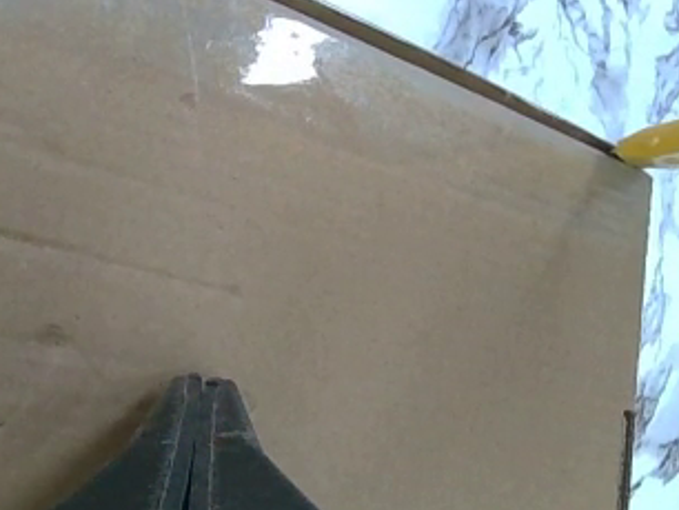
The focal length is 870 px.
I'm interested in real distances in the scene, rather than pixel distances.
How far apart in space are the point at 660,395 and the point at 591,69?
0.123 m

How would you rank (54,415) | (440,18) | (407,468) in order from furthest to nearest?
1. (440,18)
2. (407,468)
3. (54,415)

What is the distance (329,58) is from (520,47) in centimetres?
15.2

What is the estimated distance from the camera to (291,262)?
0.160m

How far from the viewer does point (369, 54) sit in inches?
6.97

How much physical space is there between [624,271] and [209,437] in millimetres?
140

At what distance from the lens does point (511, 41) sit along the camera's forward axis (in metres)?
0.303

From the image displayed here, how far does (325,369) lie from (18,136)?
0.069 metres

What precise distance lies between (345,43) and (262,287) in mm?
53

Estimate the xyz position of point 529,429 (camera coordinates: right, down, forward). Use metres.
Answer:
(0.041, 0.038, 0.195)

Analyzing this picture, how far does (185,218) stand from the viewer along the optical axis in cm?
14.8

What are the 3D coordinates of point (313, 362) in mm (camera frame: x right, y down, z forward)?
(-5, 20, 161)

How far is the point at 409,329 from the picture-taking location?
0.176 meters

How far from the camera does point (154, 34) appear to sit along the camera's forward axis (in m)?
0.147

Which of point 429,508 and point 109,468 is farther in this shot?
point 429,508

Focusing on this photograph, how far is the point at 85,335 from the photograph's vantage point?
0.135 meters

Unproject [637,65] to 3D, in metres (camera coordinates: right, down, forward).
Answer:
(0.112, -0.071, 0.345)

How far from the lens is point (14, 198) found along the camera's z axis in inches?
5.10

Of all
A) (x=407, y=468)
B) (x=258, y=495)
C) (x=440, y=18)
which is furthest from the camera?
(x=440, y=18)

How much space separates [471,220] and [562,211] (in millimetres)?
30

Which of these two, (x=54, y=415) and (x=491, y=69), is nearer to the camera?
(x=54, y=415)

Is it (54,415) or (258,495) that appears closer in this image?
(258,495)

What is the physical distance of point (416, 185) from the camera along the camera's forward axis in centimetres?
18.1
